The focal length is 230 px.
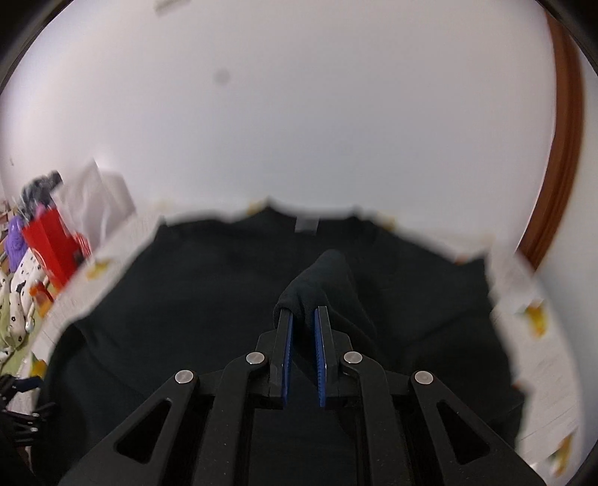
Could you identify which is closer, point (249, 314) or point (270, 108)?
point (249, 314)

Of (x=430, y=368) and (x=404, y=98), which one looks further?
(x=404, y=98)

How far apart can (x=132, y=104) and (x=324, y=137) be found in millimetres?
440

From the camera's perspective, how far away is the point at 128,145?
0.387m

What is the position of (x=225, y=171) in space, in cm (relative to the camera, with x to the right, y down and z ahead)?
(-15.1, -16.9, 41.3)

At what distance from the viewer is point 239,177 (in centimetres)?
41.7

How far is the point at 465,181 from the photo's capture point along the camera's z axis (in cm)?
34.4

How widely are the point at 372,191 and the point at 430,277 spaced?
0.192 meters

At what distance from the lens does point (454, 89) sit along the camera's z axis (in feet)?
0.805

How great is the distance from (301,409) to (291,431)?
0.022 metres

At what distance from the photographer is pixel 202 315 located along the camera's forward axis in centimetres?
23.7

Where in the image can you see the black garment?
(321,276)

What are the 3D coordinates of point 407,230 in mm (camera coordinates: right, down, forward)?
(190, -49, 384)

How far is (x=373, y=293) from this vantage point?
26.6 centimetres

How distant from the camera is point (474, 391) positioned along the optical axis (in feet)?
0.510

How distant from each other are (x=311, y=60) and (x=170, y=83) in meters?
0.275

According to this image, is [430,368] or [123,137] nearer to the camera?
[430,368]

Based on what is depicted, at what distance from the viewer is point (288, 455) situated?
130mm
